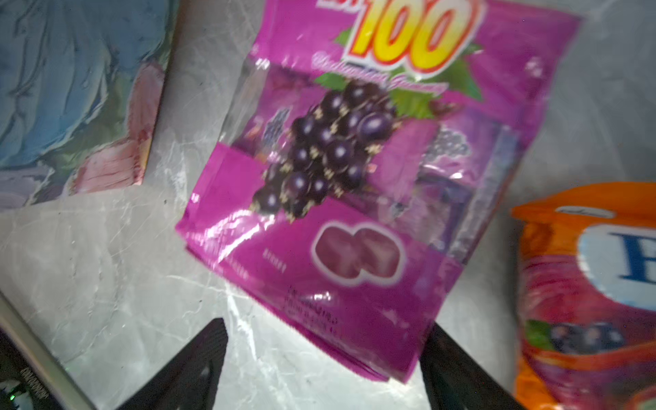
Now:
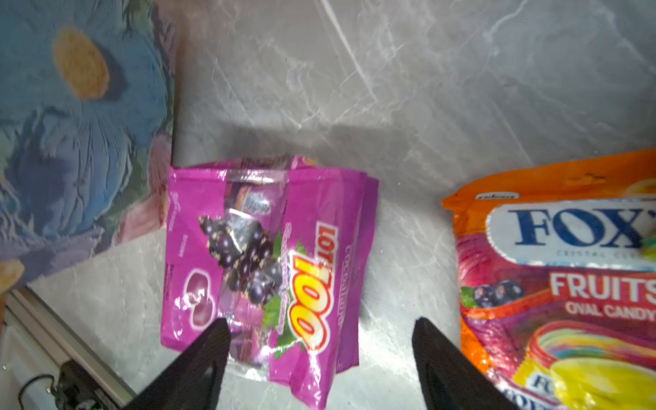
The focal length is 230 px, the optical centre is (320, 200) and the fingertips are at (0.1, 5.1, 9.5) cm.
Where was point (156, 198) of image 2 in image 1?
[133, 145]
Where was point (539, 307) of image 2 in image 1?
[643, 364]
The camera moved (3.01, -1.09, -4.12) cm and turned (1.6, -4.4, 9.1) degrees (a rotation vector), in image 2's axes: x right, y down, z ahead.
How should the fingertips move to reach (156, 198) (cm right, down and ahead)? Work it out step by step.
In image 1: (133, 145)
Lens distortion: small, but non-square pixels can throw off triangulation
Depth by eye ≈ 24.4 cm
Right of the camera = (x - centre x) · depth / focal length = (156 - 320) · 24.4 / 230 = -17.4 cm
Down from the camera = (y - centre y) · depth / focal length = (198 - 200) · 24.4 / 230 = -0.2 cm
Offset = (right, down, depth) - fingertips = (-17.4, -0.2, 24.4) - (0.1, 5.1, 9.5) = (-17.5, -5.3, 14.9) cm
Between the fingers? no
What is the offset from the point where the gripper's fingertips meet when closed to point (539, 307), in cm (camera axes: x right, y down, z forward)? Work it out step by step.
In image 1: (643, 364)
Lens distortion: small
Corrected for the turn = (643, 364) rotated by (-1.6, 4.4, -9.1) degrees = (737, 333)
Disparity in x = 737 - 539 = 198 px
Pixels from centre = 737 - 320 = 417 px
Depth = (focal length · move right - pixels from centre · move ahead) / disparity = (230 · 3.01 - 417 · (-4.12)) / 198 = (692.3 - (-1718.04)) / 198 = 2410.34 / 198 = 12.2 cm
Right of the camera ≈ 11.6 cm
Down from the camera ≈ 5.3 cm
Offset = (right, down, depth) - fingertips = (11.6, 5.3, 12.2) - (0.1, 5.1, 9.5) = (11.5, 0.2, 2.7) cm
Between the fingers? no
